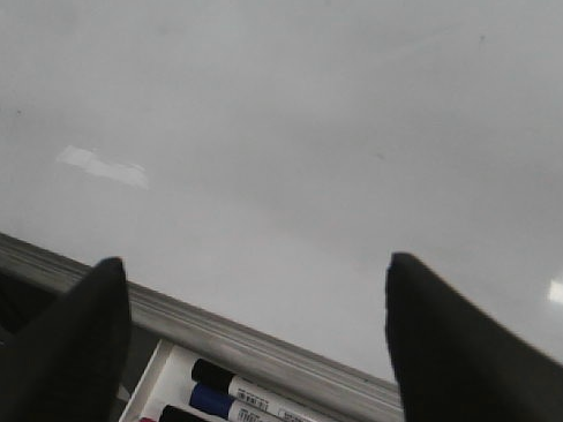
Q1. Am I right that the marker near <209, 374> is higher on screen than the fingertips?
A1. No.

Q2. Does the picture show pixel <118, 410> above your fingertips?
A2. No.

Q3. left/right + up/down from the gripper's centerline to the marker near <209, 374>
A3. 0.035 meters left; 0.231 meters down.

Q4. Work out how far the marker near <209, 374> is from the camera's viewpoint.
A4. ~0.411 meters.

